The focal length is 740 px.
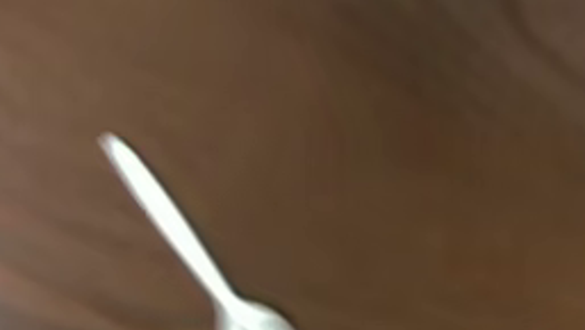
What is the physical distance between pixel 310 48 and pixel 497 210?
0.149m

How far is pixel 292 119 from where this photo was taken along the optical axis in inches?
16.01

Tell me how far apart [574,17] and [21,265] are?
36.3 cm

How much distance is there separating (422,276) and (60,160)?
0.209 meters

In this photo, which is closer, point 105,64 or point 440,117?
point 105,64

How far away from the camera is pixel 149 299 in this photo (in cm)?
37.7

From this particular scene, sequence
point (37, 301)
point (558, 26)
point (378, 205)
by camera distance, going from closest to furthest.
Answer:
point (37, 301) → point (378, 205) → point (558, 26)

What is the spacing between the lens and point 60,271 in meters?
0.364

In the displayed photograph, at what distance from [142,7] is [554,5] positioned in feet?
0.859

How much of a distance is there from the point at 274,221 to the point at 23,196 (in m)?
0.128

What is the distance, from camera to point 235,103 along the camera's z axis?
1.300ft

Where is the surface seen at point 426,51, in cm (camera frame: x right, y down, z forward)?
(8.0, -6.8, 43.6)

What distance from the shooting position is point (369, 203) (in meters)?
0.420

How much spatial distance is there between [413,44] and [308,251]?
13.6cm

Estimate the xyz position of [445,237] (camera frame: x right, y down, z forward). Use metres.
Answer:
(0.088, 0.041, 0.434)

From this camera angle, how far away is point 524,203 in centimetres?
45.3

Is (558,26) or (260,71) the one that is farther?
(558,26)

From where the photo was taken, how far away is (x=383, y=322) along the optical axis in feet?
1.375

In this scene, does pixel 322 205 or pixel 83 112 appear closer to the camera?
pixel 83 112

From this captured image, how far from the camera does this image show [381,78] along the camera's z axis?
1.396ft

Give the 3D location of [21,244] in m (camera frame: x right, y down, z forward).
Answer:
(-0.131, 0.038, 0.359)

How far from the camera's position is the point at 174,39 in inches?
15.23

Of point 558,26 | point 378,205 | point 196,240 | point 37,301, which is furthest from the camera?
point 558,26
